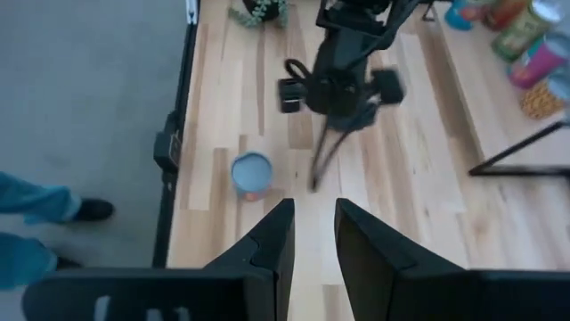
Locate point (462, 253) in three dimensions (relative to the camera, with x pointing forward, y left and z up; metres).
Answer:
(0.473, -0.285, -0.154)

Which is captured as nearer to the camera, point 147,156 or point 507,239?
point 507,239

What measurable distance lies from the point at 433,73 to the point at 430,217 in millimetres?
324

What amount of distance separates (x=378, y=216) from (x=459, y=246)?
0.464 ft

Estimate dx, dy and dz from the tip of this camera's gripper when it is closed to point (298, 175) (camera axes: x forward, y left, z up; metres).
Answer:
(0.394, -0.003, -0.006)

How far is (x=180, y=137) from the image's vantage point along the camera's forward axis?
0.511 meters

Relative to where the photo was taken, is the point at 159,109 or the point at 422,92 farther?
the point at 159,109

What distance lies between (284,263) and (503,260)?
555 mm

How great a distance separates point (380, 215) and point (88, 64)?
179.4 cm

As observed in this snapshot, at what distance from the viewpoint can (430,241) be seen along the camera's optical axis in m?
0.477

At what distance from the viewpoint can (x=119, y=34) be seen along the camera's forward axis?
1.688 m

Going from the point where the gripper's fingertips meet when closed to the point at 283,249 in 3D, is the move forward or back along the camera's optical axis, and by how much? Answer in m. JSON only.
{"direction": "back", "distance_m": 0.038}

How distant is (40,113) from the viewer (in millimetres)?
1437

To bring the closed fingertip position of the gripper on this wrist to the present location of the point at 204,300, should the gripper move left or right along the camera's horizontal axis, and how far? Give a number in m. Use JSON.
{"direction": "left", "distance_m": 0.021}

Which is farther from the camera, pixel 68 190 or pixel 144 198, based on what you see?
pixel 144 198

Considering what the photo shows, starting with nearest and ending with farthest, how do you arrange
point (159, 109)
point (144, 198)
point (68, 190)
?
point (68, 190)
point (144, 198)
point (159, 109)

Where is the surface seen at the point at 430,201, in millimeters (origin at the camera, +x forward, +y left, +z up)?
(506, -246, -71)

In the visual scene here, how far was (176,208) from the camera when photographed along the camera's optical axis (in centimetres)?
46.0

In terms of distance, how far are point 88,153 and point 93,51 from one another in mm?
659

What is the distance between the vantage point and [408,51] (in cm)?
64.7

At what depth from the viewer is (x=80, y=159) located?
4.460ft

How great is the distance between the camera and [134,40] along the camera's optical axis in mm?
1678

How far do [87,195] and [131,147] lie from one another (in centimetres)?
28.6

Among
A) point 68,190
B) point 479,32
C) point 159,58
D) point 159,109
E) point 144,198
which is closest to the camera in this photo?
point 479,32

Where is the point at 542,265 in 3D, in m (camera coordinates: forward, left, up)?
(0.477, -0.422, -0.175)

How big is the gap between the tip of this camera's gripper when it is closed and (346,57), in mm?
218

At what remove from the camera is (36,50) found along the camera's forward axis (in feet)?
5.214
